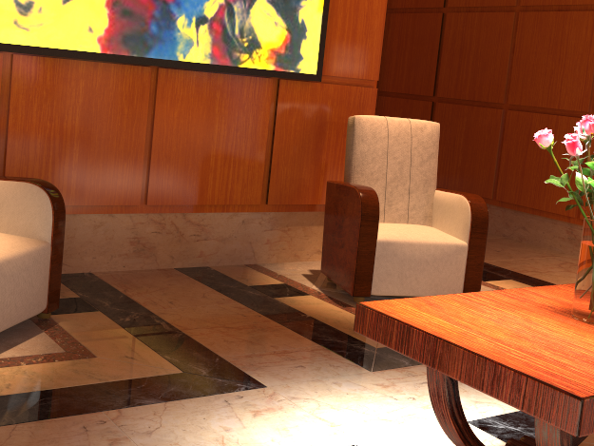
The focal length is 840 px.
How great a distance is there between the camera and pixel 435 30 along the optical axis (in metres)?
7.61

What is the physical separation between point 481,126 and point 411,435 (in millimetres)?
4739

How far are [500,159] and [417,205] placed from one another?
2463mm

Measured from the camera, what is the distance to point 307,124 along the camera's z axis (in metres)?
5.10

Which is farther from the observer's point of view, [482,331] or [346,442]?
[346,442]

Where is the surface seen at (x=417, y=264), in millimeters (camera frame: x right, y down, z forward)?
(629, 215, 4494)

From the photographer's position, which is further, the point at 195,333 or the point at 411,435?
the point at 195,333

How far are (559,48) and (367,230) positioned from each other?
3083 millimetres

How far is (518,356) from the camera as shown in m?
2.06

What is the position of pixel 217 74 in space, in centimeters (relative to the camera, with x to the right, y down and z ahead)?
(-45, -83, 466)

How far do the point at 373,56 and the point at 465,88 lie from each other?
2.27m

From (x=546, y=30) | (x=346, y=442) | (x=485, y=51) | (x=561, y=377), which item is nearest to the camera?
(x=561, y=377)

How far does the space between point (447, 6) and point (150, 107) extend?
3935 millimetres

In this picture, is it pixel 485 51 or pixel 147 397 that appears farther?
pixel 485 51

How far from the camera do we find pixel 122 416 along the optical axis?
2745 millimetres

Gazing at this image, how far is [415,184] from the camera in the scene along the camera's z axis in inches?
192

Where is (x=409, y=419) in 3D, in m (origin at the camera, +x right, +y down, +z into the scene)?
(0.38, 0.68, 3.02)

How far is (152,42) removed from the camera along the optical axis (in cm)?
432

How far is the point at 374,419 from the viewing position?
2.98 meters

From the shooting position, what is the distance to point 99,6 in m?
4.11

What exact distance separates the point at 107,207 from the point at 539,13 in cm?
402

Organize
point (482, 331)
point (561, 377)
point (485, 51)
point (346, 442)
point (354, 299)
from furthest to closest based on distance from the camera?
1. point (485, 51)
2. point (354, 299)
3. point (346, 442)
4. point (482, 331)
5. point (561, 377)

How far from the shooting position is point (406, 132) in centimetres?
485
